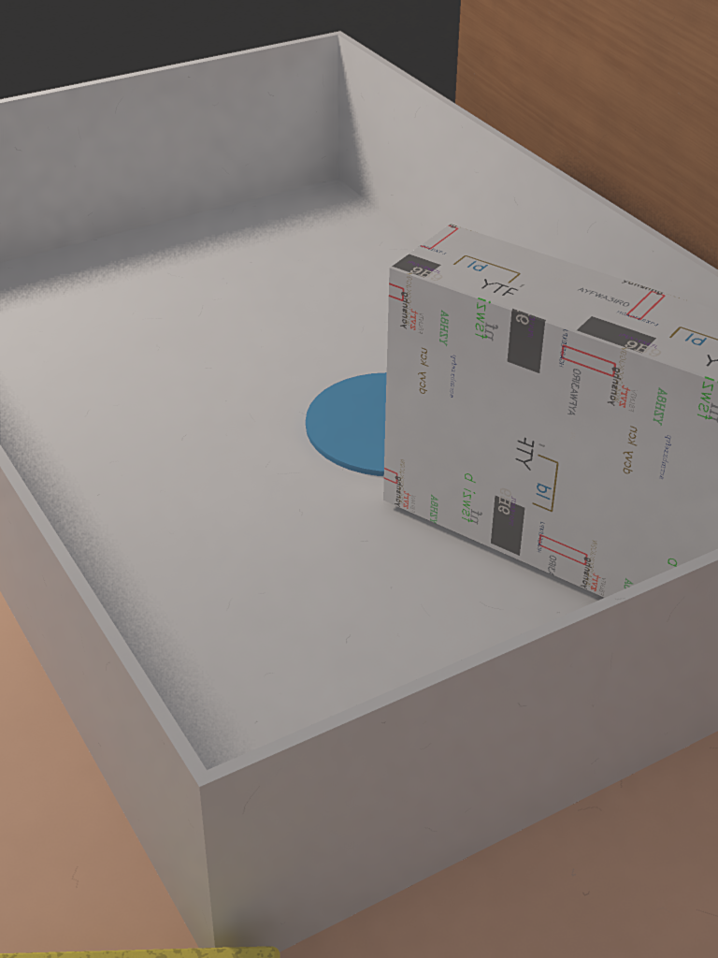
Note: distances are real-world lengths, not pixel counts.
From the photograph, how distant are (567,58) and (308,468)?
0.486 metres

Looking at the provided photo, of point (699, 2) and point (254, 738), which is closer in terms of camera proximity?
point (254, 738)

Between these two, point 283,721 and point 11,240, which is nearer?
point 283,721

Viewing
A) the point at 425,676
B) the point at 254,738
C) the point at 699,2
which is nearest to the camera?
the point at 425,676

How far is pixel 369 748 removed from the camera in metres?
0.508

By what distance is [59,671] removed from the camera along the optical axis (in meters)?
0.638

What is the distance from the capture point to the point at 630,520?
26.42 inches

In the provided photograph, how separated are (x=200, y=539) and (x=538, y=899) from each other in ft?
0.915

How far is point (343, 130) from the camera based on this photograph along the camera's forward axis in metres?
1.068

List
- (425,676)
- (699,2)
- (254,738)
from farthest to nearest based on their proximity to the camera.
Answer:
(699,2)
(254,738)
(425,676)

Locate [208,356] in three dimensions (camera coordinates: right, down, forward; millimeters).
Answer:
(-98, -80, 893)

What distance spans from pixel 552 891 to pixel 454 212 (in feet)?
1.734

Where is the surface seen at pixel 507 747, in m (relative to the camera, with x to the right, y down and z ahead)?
(0.060, 0.110, 0.558)

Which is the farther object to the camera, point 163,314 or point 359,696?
point 163,314

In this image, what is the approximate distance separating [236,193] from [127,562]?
1.384 ft

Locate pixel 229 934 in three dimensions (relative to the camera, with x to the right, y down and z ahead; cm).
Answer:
(-5.0, 17.5, 52.7)

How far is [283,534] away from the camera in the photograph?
753 mm

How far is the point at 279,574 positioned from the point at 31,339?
0.290 meters

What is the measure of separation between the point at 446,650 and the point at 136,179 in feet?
1.614

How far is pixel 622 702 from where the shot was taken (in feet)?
1.922

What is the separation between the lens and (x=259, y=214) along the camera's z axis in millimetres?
1050

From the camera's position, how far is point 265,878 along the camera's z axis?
519mm

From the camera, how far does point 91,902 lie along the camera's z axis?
57.1cm
